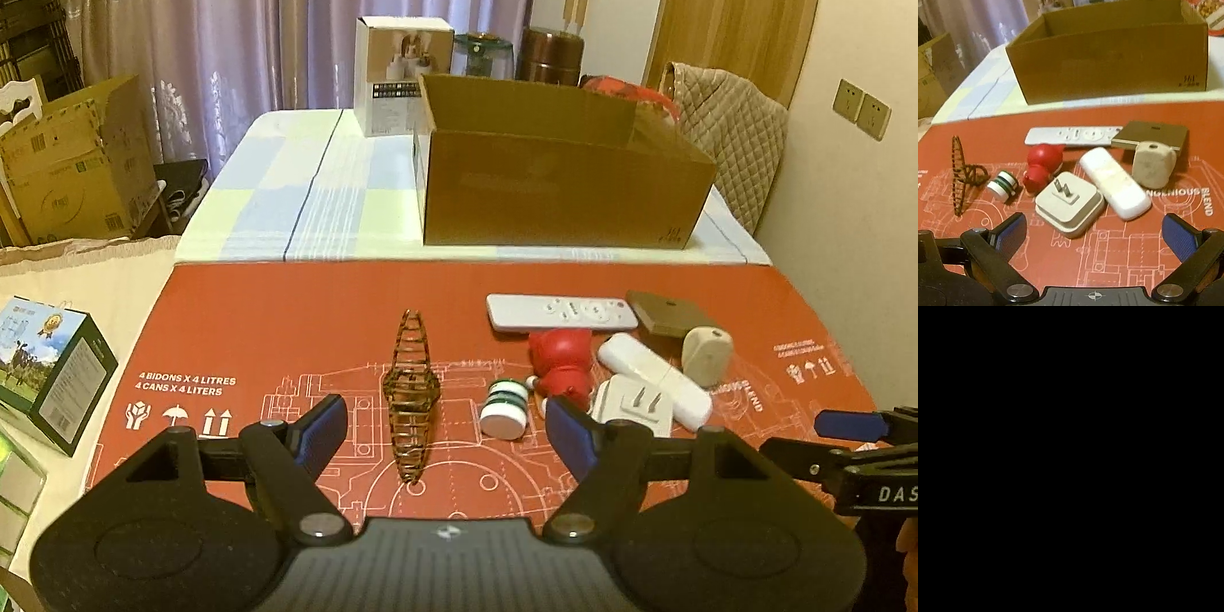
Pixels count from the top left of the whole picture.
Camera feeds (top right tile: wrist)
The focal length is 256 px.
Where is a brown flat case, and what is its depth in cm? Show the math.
Location: (1151, 132)
Endpoints: (1116, 133), (1187, 140)
Span in the image = √((1187 - 1116)² + (140 - 133)²) = 71 px
Physical span ≈ 9.2 cm
Distance = focal length · physical span / span in the image = 256 · 9.2 / 71 = 33.2 cm
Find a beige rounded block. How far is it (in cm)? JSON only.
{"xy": [1153, 168], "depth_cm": 27.1}
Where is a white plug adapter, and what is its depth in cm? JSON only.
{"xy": [1069, 202], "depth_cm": 26.1}
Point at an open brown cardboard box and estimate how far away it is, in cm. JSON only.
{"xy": [1112, 55], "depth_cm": 37.9}
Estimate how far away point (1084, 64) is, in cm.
39.8
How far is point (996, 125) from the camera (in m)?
0.454
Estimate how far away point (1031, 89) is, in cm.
44.6
